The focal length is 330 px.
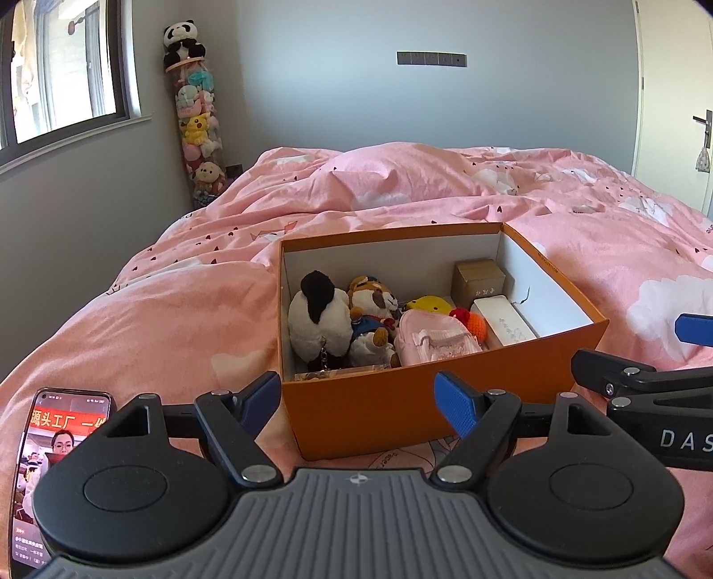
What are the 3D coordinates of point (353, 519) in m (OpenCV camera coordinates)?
(-0.001, 0.039, 0.049)

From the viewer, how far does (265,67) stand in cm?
165.3

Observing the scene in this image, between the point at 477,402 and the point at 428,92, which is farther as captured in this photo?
the point at 428,92

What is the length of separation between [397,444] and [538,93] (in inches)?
90.16

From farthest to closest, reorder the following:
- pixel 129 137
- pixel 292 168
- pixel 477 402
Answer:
pixel 129 137 → pixel 292 168 → pixel 477 402

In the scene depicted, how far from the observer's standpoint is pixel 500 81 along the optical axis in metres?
1.626

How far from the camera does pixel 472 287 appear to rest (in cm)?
39.8

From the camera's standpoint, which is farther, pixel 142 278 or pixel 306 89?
pixel 306 89

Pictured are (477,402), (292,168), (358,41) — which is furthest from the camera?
(358,41)

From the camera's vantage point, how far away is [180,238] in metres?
0.563

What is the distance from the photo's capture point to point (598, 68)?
4.644ft

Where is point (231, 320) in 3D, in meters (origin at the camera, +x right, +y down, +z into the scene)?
(-0.135, 0.024, 0.337)

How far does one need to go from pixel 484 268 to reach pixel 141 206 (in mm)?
1734

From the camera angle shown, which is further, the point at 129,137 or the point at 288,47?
the point at 288,47

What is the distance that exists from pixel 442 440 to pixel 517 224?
0.392 metres

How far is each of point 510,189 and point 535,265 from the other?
0.503 m

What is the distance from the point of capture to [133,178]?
53.61 inches

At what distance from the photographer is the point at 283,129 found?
1.889 metres

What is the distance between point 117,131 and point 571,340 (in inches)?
73.85

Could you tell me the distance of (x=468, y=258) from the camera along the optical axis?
0.430 metres

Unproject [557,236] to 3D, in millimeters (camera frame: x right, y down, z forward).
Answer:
(299, -92, 428)

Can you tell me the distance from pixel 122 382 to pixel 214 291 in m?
0.175

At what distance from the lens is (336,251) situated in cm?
39.1
